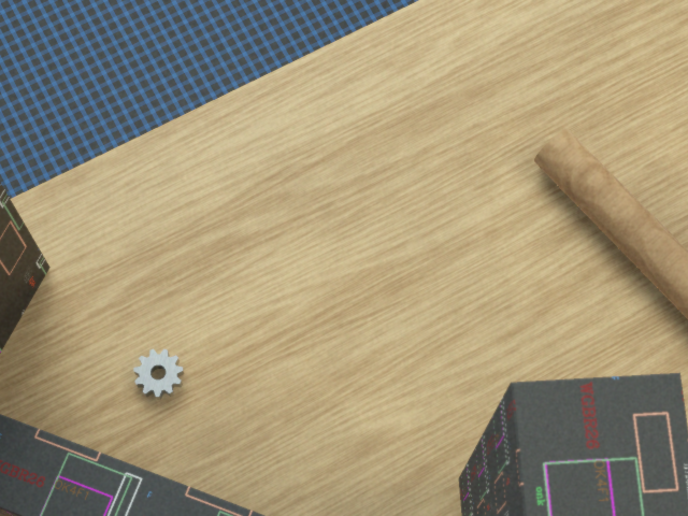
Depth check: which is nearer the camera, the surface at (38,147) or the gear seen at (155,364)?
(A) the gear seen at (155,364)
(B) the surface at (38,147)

A

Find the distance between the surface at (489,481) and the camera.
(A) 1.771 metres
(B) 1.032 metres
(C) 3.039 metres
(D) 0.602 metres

D

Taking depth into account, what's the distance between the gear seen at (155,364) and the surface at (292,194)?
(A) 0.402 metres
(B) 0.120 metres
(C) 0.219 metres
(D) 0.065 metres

B

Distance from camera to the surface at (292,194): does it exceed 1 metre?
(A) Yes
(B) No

B

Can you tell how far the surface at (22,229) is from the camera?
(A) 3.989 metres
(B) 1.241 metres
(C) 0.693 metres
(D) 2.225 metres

C

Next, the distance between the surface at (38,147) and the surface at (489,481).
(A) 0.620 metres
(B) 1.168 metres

B

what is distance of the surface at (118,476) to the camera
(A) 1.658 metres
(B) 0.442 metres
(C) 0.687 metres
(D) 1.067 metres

C

